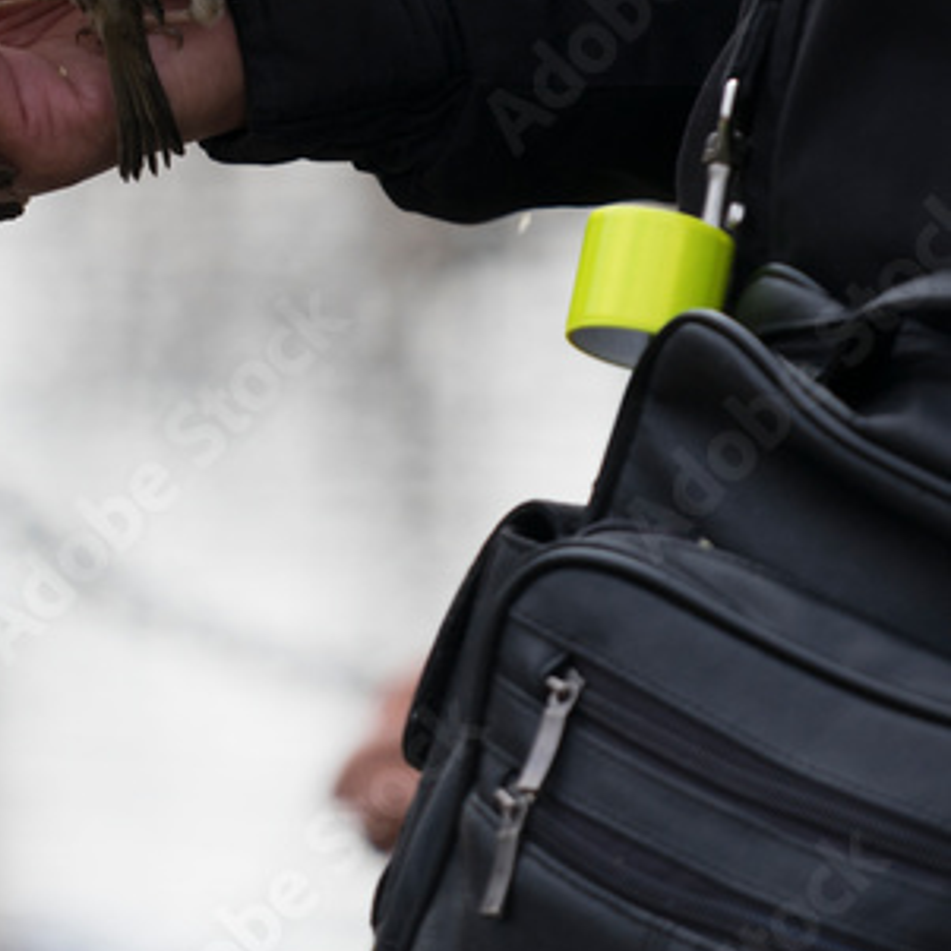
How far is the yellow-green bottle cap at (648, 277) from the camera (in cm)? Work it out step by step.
Edge pixels: (572, 285), (729, 284)
Actual span ≈ 3.8 cm
Span in the image = √((729 − 572)² + (285 − 284)²) = 157 px
Focal length ≈ 25660 px
Distance = focal length × actual span / span in the image = 25660 × 3.8 / 157 = 621.1 cm
